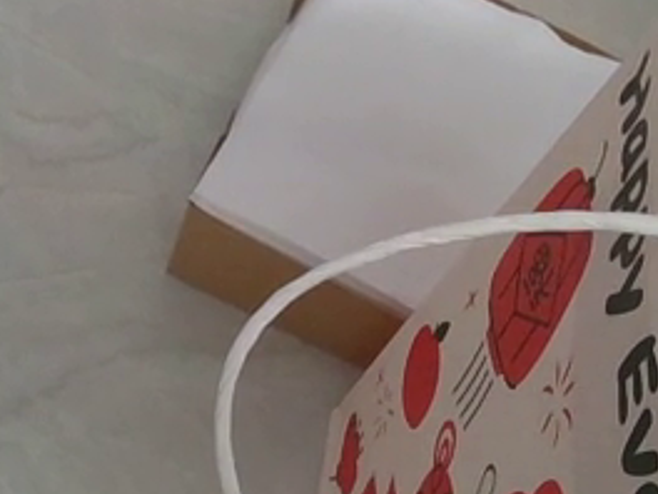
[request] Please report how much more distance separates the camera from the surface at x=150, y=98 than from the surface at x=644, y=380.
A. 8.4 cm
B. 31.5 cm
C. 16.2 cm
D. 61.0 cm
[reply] B
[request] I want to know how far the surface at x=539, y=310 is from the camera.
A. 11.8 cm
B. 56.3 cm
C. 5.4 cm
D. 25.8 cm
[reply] D
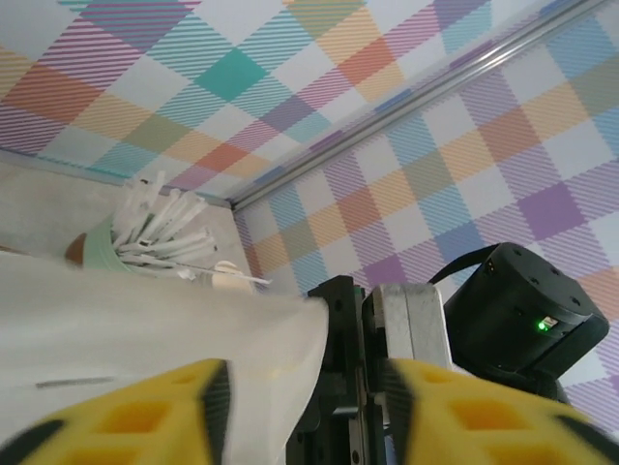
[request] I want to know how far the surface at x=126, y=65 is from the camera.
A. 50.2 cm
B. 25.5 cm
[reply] A
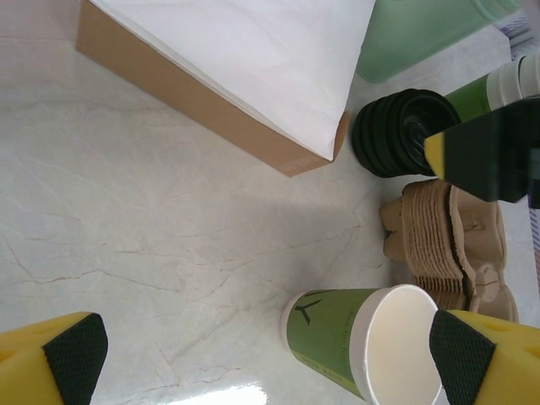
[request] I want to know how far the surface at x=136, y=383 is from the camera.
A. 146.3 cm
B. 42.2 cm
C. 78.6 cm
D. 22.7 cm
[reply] D
